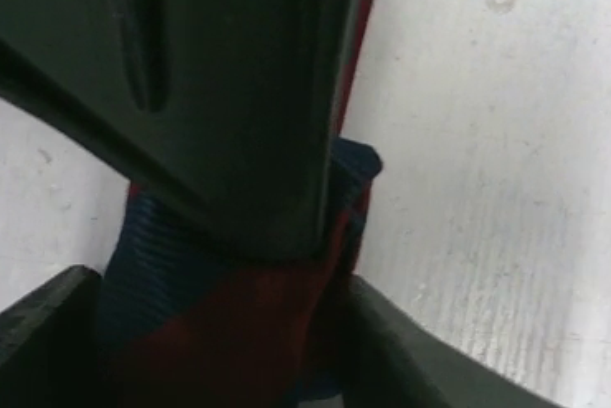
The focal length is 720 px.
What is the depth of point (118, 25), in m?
0.08
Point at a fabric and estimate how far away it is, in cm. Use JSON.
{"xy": [215, 324], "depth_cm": 11.6}
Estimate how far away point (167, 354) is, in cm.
11.9
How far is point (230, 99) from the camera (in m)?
0.09
